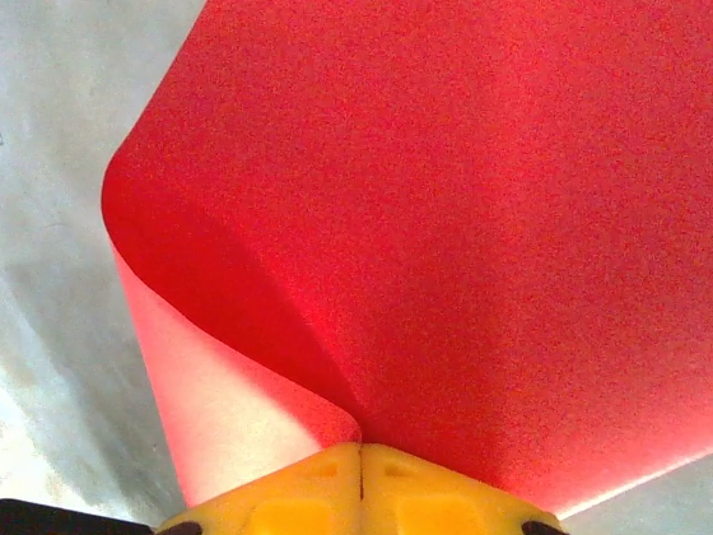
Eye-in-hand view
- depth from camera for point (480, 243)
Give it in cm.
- 7.2 cm
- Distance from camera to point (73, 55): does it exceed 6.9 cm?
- yep
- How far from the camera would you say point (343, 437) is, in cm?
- 9.2 cm
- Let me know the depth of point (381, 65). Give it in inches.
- 2.9 in
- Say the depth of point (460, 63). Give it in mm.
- 68 mm
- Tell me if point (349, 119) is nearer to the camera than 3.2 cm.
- nope
